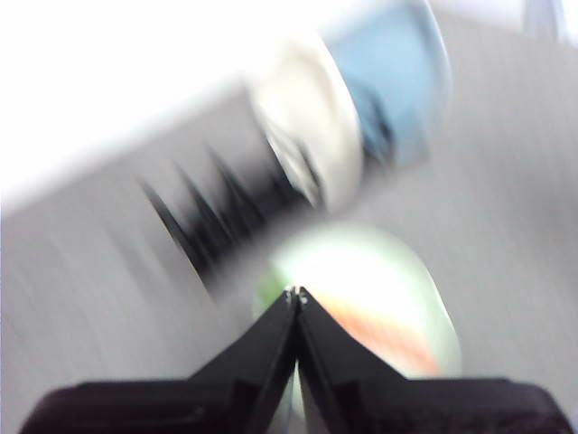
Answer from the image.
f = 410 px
Where along the depth axis is the surface at column 208, row 252, counting from the camera (centimetres)? Format: JSON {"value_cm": 58}
How far would I have to move to get from the surface at column 208, row 252 to the surface at column 53, row 120 in a straight line (centimetres)? Format: JSON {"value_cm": 38}
Depth of the surface at column 270, row 221 from the viewer (centimetres)? Format: JSON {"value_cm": 62}
The surface at column 137, row 59 or the surface at column 523, row 192: which one is farther away from the camera? Format: JSON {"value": "surface at column 137, row 59"}
Please report the distance between the lens and the surface at column 53, row 120. Measure in centimetres. Format: JSON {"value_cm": 70}
Do you think the surface at column 509, row 66 or the surface at column 485, row 163 is closer to the camera? Format: JSON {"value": "surface at column 485, row 163"}
Calculate the distance from the surface at column 137, row 59 to the surface at column 523, row 192. Measure in centimetres. Format: JSON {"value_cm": 68}
